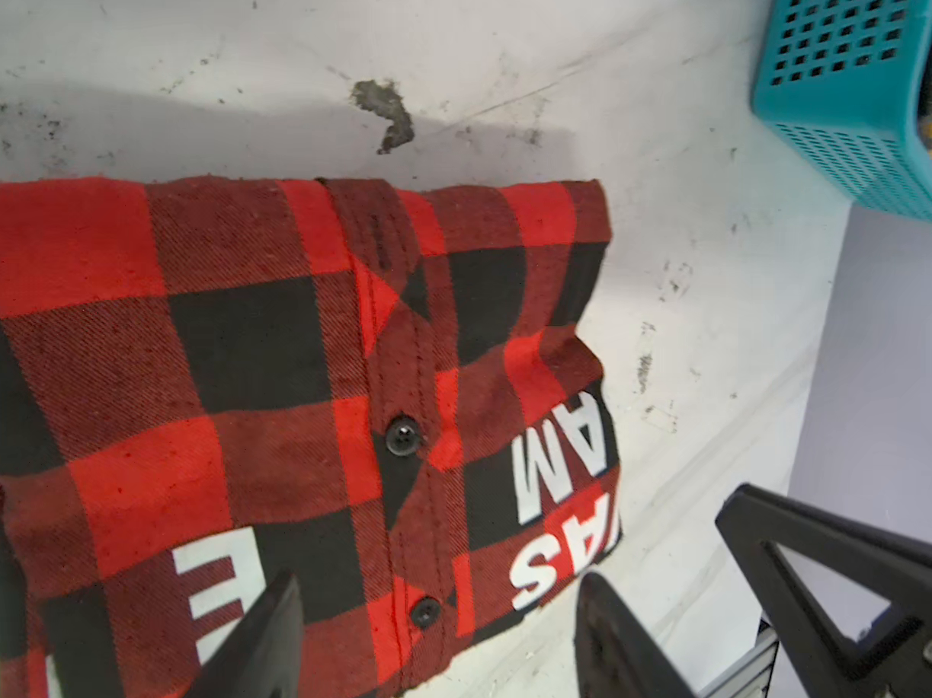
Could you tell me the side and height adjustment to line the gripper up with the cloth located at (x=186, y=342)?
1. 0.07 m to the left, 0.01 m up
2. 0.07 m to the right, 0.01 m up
1
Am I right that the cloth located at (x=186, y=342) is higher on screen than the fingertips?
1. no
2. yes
2
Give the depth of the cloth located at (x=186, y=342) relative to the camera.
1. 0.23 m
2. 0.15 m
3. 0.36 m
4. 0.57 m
2
